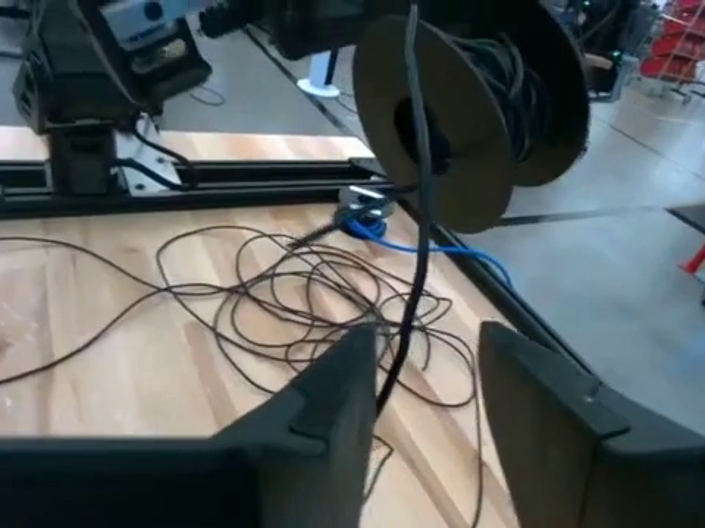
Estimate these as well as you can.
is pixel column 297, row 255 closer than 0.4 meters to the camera no
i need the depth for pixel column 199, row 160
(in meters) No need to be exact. 0.58
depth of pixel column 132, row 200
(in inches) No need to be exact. 19
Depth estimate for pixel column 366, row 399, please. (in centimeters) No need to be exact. 8
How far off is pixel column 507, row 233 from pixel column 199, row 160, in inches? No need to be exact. 80
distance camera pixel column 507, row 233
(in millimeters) 2360
